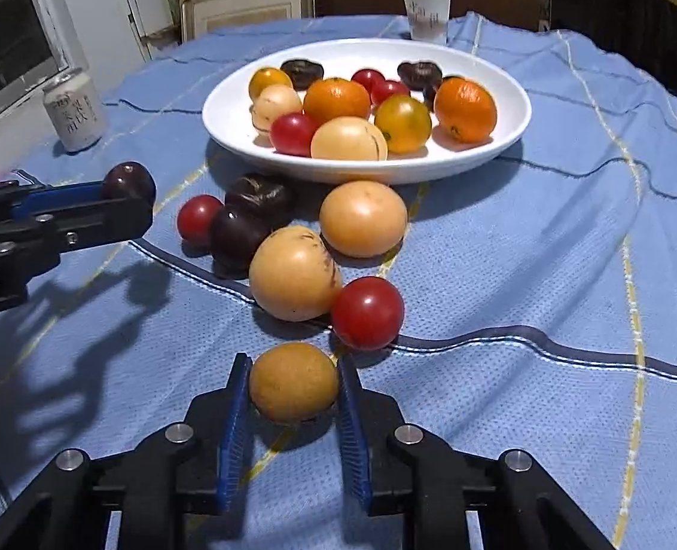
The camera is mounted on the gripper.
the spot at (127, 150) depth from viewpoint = 29.9 cm.
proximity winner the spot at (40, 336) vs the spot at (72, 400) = The spot at (72, 400).
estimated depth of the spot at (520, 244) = 18.4 cm.
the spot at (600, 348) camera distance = 13.9 cm.
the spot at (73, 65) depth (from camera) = 98.5 cm.
